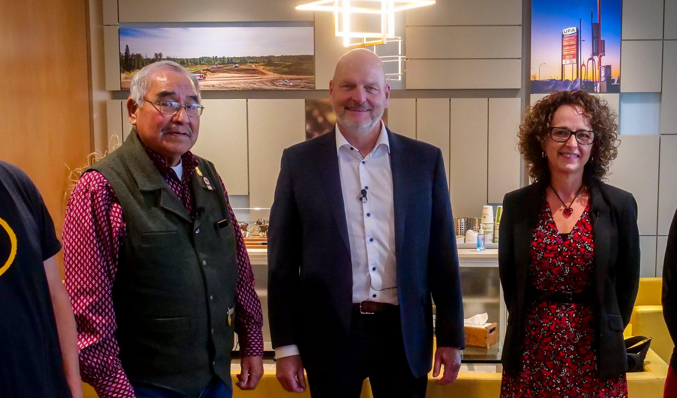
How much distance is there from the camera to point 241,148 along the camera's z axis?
7351 mm

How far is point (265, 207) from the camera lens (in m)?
7.38

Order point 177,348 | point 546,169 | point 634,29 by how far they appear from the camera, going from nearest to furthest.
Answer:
point 177,348, point 546,169, point 634,29

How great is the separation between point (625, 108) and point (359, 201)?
527 centimetres

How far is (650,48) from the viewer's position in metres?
7.13

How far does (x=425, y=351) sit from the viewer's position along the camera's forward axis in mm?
2649

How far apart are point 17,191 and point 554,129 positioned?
5.02ft

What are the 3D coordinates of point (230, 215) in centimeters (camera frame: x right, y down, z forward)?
(-32, 5, 251)

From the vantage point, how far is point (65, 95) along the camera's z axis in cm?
671

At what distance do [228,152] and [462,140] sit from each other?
6.65ft

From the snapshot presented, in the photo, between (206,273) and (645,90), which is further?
(645,90)

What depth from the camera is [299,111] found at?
7316 millimetres

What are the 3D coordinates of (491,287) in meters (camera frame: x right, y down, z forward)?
(1.26, 0.73, 6.85)

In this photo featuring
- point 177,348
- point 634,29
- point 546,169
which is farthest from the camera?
point 634,29

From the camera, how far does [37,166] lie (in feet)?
20.0

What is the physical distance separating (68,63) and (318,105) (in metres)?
2.05

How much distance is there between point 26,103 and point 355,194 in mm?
4063

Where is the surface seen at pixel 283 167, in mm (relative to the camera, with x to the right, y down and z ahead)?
(-175, -100, 2723)

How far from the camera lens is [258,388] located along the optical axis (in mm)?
3201

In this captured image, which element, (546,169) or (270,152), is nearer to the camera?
(546,169)

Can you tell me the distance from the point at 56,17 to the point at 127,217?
4.85 metres

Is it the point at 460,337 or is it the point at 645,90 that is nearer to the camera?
the point at 460,337

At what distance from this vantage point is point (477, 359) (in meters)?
3.68
